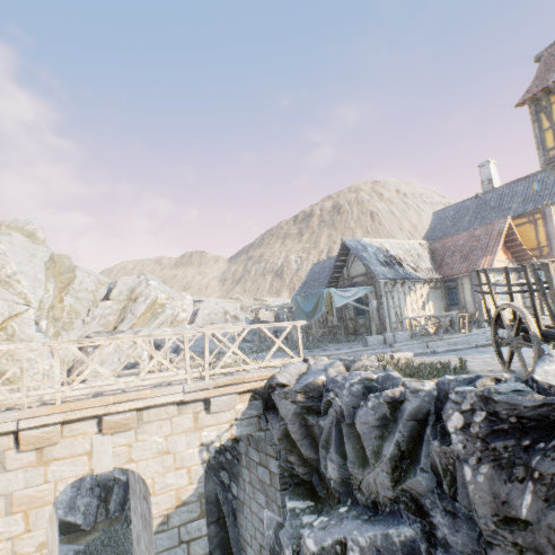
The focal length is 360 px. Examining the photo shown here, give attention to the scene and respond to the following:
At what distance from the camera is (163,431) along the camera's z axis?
24.8 feet

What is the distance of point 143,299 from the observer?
28.1 meters

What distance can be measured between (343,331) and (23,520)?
755 inches

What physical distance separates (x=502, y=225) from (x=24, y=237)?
33103 millimetres

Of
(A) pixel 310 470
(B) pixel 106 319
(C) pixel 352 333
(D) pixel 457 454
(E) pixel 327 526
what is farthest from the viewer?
(B) pixel 106 319

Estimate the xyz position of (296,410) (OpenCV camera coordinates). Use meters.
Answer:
(0.37, 2.81, 7.46)

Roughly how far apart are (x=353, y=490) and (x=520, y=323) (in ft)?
12.5

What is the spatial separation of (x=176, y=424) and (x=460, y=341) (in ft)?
44.8

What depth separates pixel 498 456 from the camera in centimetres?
390

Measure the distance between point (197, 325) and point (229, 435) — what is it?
66.3 feet

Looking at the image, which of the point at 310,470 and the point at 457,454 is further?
the point at 310,470

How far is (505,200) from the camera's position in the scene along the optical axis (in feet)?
86.1

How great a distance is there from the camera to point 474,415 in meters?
4.23

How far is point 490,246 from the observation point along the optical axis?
21.4 metres

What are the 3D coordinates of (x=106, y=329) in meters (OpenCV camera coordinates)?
(-12.51, 3.92, 25.64)

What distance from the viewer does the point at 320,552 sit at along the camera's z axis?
536cm

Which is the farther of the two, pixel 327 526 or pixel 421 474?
pixel 327 526

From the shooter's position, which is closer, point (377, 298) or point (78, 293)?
point (377, 298)

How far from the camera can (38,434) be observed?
6291mm

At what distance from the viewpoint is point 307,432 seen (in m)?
7.29

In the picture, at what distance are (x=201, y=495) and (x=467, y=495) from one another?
18.7 ft

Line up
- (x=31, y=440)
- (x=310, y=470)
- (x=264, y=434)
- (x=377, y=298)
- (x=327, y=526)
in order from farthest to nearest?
(x=377, y=298)
(x=264, y=434)
(x=310, y=470)
(x=31, y=440)
(x=327, y=526)

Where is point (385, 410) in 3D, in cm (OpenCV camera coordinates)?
(165, 207, 555)
